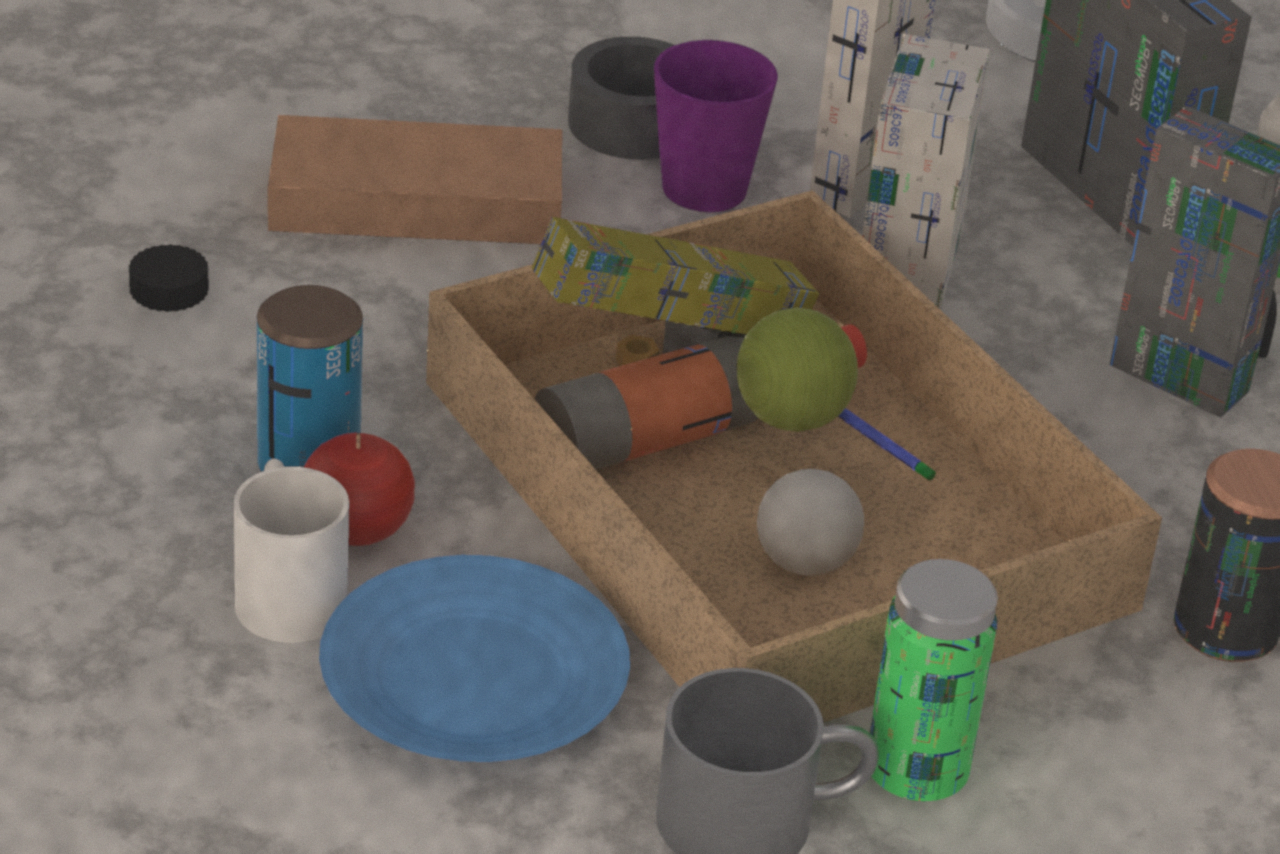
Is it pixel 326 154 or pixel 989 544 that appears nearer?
pixel 989 544

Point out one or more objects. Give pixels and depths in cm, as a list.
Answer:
- jar [933, 679]: 173.4 cm
- box [1202, 262]: 206.7 cm

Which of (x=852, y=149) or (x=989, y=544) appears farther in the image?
(x=852, y=149)

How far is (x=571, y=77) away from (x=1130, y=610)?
25.62 inches

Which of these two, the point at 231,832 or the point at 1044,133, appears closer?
the point at 231,832

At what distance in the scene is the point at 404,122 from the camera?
227.3 centimetres

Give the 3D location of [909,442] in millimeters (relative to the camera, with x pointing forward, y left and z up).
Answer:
(2066, -179, -10)

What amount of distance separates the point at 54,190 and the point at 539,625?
22.90 inches

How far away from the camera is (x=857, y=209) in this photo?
228.9cm

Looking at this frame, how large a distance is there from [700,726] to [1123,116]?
0.691 meters

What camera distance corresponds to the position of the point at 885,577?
76.89 inches

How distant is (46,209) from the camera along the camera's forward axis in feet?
7.280

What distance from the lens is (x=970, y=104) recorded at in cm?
211.4

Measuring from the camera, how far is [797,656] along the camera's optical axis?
179.7 centimetres

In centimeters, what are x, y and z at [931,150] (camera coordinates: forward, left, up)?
(211.9, -19.9, 18.9)

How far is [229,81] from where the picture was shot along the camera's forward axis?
2374mm

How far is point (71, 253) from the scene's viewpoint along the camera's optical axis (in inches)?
85.73

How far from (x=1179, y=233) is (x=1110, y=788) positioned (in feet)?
1.412
